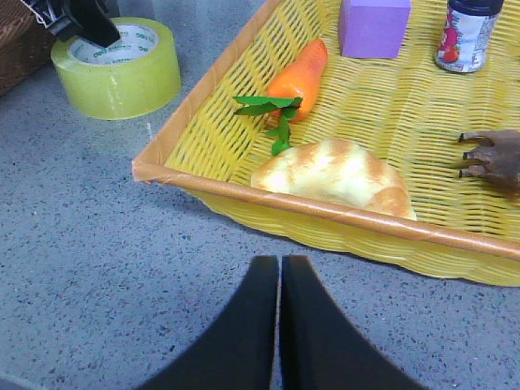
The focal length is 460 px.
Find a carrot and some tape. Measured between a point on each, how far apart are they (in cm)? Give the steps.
Carrot: at (299, 79), depth: about 38.4 cm
Tape: at (125, 80), depth: about 39.8 cm
Offset across the image: about 14.9 cm
Depth offset = 39.8 - 38.4 = 1.4 cm
Total distance = sqrt(offset across the image^2 + depth offset^2) = sqrt(14.9^2 + 1.4^2) = 15.0 cm
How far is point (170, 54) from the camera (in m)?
0.43
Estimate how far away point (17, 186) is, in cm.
36.2
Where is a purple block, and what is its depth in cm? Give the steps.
Position in the image: (377, 2)
Edge pixels: (340, 13), (407, 20)
Size in pixels = sqrt((407 - 340)^2 + (20 - 13)^2) = 67 px
True size: about 6.6 cm
Distance from the camera = focal length * true size / size in pixels = 460 * 6.6 / 67 = 45.3 cm
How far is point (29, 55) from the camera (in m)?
0.45
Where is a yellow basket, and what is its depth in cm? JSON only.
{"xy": [406, 108], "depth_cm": 42.3}
